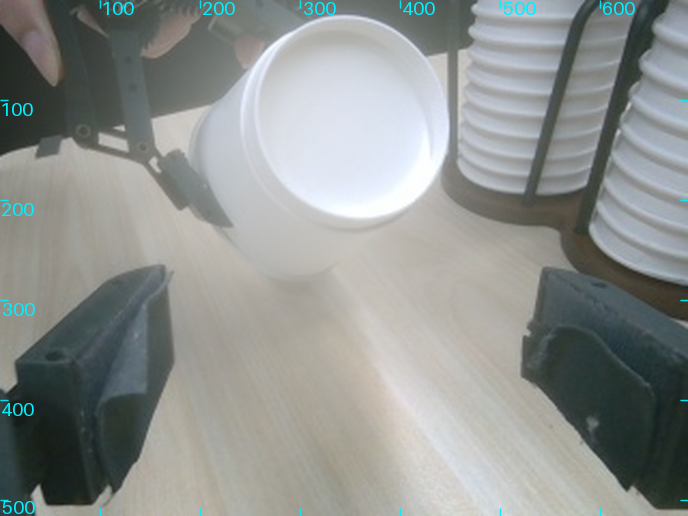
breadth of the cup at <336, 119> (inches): 2.2
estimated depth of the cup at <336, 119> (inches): 5.2
